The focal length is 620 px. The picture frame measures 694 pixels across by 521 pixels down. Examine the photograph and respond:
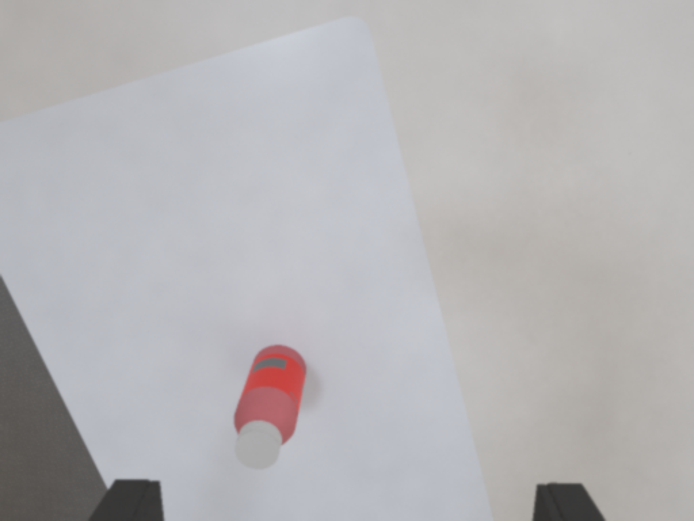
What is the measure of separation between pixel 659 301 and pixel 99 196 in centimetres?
44.0

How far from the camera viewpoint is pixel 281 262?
18.98 inches

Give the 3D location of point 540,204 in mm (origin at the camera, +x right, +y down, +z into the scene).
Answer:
(144, -42, 459)

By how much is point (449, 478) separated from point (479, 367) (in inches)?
4.46

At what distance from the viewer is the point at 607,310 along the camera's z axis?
0.486 metres

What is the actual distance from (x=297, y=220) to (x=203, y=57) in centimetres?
13.3

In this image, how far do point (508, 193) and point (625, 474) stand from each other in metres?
0.278

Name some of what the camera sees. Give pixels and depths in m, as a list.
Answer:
- bottle [269,406]: 0.430 m

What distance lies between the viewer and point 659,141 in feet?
1.446

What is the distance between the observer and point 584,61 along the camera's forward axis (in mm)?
424

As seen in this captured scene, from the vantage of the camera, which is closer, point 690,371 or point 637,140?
point 637,140

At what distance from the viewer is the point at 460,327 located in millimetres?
496

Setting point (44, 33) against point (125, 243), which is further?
point (125, 243)

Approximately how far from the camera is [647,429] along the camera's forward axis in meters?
0.522

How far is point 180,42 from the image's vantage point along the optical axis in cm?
42.9

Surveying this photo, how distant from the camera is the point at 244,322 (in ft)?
1.644

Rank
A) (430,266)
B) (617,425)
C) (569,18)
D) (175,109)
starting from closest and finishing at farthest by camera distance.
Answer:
(569,18), (175,109), (430,266), (617,425)

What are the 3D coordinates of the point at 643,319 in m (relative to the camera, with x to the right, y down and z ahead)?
(0.234, 0.047, 0.488)
